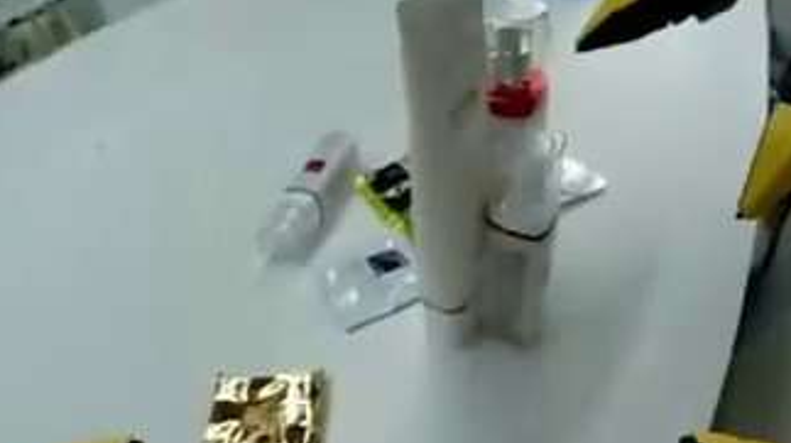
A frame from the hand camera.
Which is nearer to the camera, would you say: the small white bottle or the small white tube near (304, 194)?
the small white bottle
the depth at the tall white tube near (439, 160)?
roughly 198 mm
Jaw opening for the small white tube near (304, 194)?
roughly 45 mm
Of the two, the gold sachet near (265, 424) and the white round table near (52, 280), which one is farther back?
the white round table
